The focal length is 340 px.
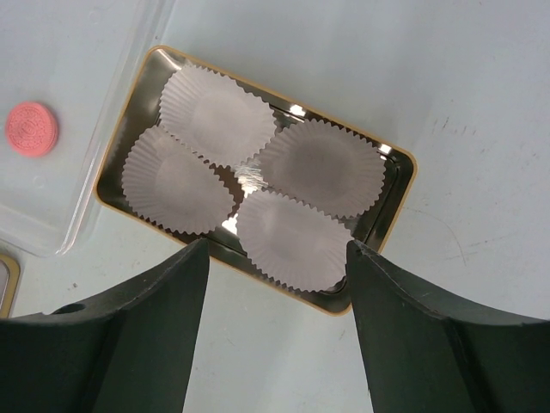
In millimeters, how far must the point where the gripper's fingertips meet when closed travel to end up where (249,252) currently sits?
91

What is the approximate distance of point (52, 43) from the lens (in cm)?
27.5

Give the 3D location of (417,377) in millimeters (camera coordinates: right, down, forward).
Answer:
(31, 37, 74)

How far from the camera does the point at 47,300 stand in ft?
0.948

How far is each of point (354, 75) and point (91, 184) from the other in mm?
229

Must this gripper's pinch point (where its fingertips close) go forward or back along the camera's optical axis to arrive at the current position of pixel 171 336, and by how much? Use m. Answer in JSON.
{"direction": "back", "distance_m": 0.051}

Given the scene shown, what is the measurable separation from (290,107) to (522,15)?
179 mm

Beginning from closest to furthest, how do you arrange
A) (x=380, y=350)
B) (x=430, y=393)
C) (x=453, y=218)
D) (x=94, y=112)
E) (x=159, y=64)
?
(x=430, y=393)
(x=380, y=350)
(x=159, y=64)
(x=453, y=218)
(x=94, y=112)

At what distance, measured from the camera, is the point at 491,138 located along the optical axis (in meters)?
0.243

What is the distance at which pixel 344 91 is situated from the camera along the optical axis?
25.2 cm

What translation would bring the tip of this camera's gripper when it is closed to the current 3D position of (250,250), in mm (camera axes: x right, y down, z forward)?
(-19, 13, 89)

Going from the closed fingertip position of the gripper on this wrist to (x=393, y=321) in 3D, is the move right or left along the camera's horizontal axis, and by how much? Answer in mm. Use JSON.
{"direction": "right", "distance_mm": 31}

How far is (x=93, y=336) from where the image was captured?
5.8cm

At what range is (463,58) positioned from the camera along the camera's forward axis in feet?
0.792

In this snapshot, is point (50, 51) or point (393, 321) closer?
point (393, 321)

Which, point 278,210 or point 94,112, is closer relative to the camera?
point 278,210

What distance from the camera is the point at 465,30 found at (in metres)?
0.240

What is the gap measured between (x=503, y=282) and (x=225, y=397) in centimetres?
23.7

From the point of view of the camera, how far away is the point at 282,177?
243mm

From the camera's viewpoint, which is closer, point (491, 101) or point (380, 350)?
point (380, 350)

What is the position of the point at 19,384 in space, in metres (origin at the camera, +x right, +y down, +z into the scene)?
(-0.036, 0.024, 0.046)

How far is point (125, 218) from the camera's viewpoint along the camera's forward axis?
0.909ft

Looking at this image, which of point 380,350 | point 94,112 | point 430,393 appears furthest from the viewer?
point 94,112

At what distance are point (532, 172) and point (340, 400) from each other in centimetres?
22.6

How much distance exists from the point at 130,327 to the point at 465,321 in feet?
0.221

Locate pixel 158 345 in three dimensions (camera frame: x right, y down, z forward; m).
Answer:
(-0.032, 0.036, 0.089)

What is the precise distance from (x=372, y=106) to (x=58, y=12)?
0.266 metres
